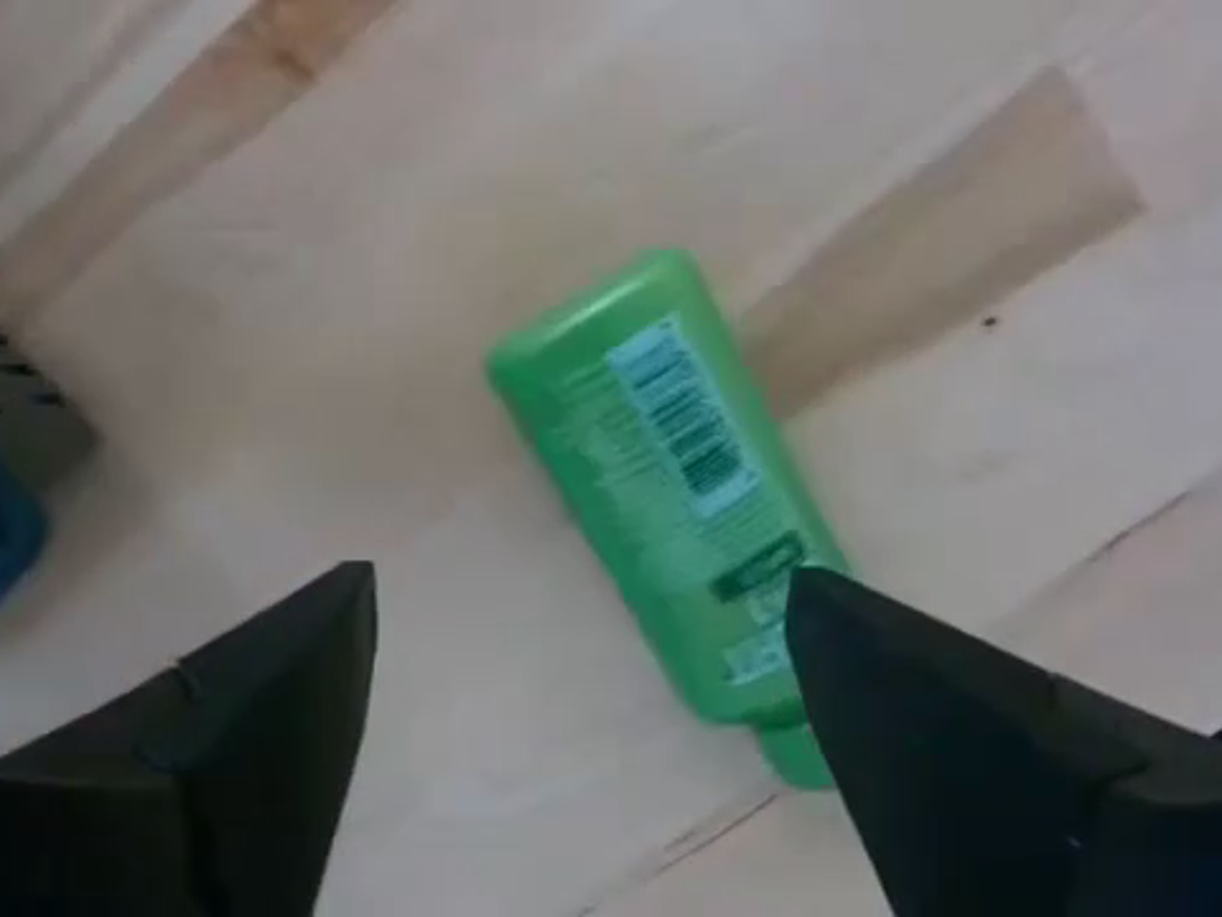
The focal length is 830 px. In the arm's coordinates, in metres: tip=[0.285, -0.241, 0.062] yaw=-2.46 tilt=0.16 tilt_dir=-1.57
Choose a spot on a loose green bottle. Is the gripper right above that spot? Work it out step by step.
Loose green bottle: at (681, 505)
Where the gripper would land: (531, 514)
Gap right in the image ≈ 0.020 m
Gap up in the image ≈ 0.008 m
Image right, in the arm's axes = (cos(yaw), sin(yaw)) = (cos(-2.46), sin(-2.46)) = (-0.777, -0.630)
Image up, in the arm's axes = (-sin(yaw), cos(yaw)) = (0.630, -0.777)
Move = gap right × image right + gap up × image up = 0.020 × (-0.777, -0.630) + 0.008 × (0.630, -0.777) = (-0.010, -0.019) m
New position = tip + move = (0.285, -0.241) + (-0.010, -0.019) = (0.275, -0.260) m
Length of the move = √((-0.010)² + (-0.019)²) = 0.021 m
Lined up (within 0.02 m)? 0.021 ≥ 0.02, so no
